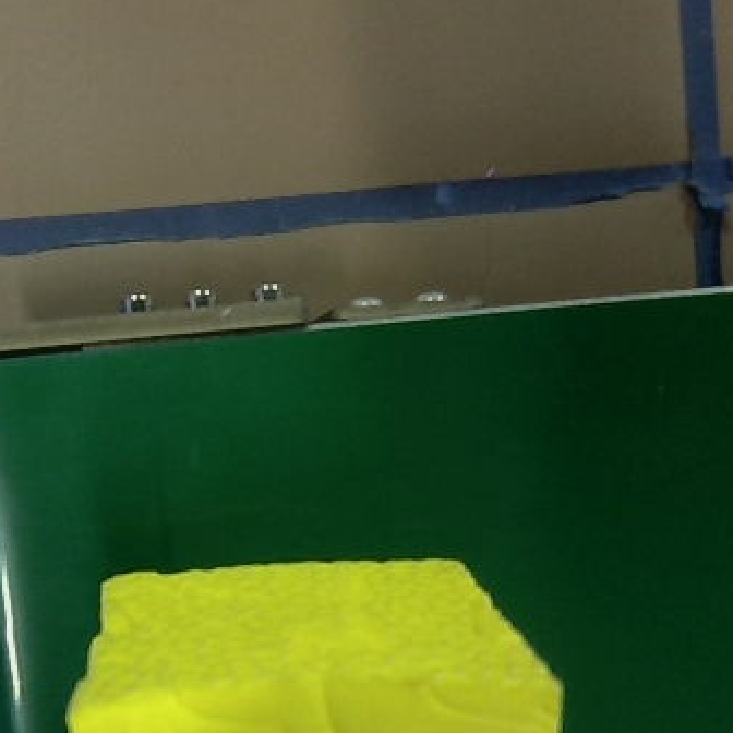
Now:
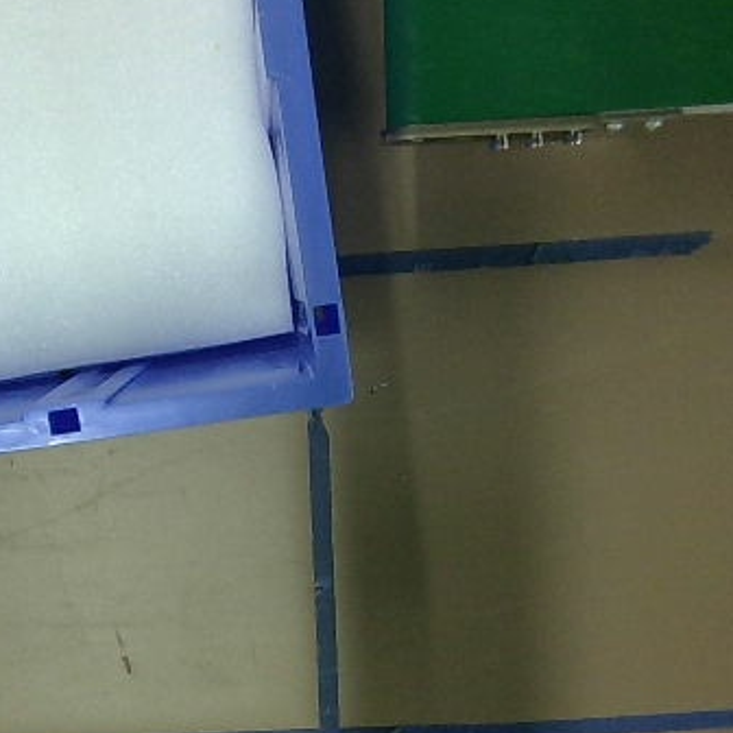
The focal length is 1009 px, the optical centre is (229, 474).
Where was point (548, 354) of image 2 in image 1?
out of view
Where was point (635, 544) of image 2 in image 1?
out of view
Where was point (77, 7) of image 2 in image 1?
out of view
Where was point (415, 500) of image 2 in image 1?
out of view
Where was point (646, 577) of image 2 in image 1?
out of view
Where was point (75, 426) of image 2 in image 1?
out of view
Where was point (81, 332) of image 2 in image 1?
out of view
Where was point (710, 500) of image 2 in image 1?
out of view
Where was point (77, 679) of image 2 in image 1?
out of view
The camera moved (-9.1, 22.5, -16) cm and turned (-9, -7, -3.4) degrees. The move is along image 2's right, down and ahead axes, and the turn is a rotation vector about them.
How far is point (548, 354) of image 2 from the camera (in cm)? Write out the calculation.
Match in image 1: out of view, so can't triangulate
Depth by eye ≈ 47.7 cm
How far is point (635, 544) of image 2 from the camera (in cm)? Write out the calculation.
Match in image 1: out of view, so can't triangulate
Depth by eye ≈ 49.4 cm
